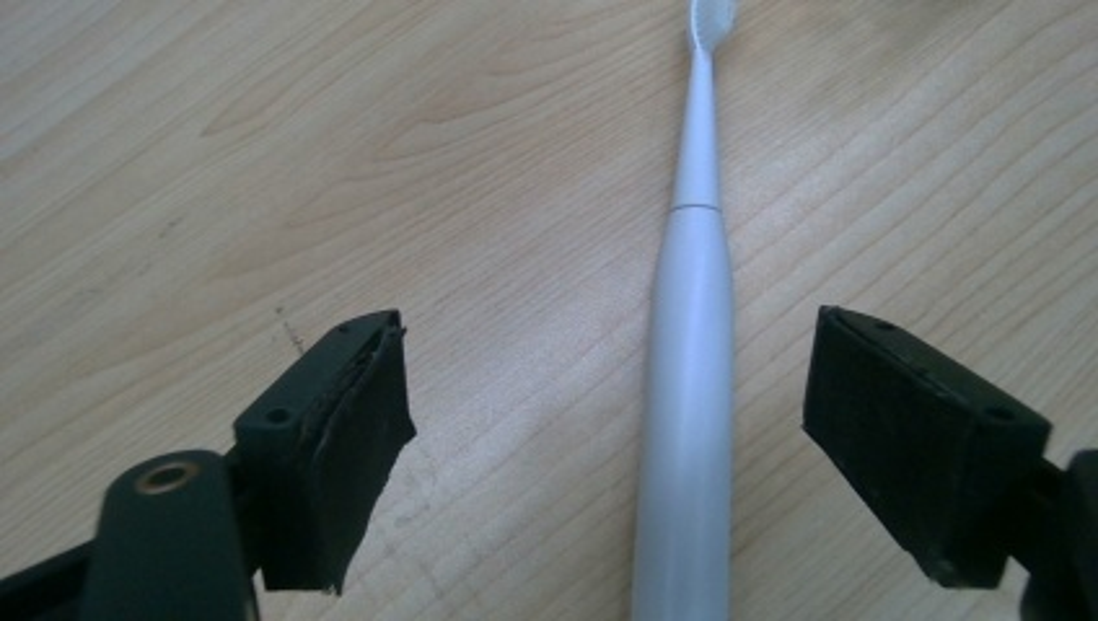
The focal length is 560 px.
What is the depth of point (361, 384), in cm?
8.0
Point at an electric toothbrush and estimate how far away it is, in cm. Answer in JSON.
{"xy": [690, 376], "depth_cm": 16.0}
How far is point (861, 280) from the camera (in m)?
0.176
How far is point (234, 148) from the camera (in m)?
0.214
